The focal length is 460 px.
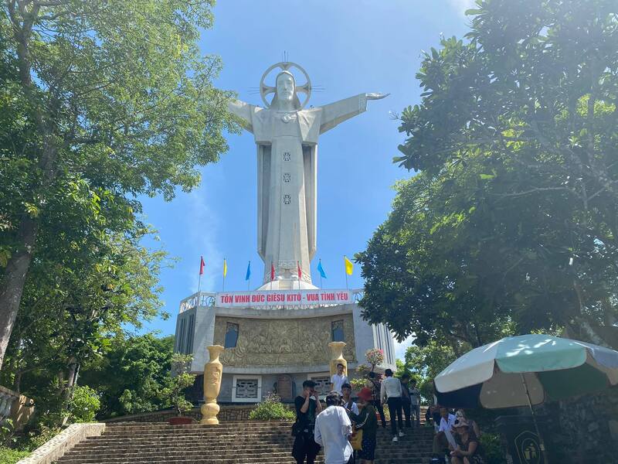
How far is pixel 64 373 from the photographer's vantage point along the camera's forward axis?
14.0 meters

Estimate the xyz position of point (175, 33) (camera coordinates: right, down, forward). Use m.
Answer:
(-2.90, -4.31, 10.10)

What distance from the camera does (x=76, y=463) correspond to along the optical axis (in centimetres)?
902

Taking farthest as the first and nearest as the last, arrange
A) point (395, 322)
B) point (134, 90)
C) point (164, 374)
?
point (164, 374), point (395, 322), point (134, 90)

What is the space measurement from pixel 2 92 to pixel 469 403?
902 cm

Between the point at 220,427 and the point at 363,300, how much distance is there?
7446mm

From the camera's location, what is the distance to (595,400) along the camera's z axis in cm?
800

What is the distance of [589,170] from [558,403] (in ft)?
14.6

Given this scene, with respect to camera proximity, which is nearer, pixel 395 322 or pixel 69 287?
pixel 69 287

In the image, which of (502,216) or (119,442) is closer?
(502,216)

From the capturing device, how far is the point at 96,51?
905cm

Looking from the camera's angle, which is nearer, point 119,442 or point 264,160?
point 119,442

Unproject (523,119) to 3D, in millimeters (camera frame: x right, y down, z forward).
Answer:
(3931, -2061, 8516)

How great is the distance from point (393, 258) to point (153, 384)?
49.9 feet

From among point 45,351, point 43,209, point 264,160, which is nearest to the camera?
point 43,209

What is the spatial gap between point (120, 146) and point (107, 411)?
1845cm

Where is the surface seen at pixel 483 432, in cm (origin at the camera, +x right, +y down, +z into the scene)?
(348, 400, 927)

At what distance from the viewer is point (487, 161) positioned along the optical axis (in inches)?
348

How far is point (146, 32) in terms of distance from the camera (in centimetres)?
912

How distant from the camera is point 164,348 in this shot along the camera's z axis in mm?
28672

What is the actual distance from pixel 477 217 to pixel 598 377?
123 inches

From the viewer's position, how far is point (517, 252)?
8.52 metres

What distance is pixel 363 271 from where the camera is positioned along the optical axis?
17219mm
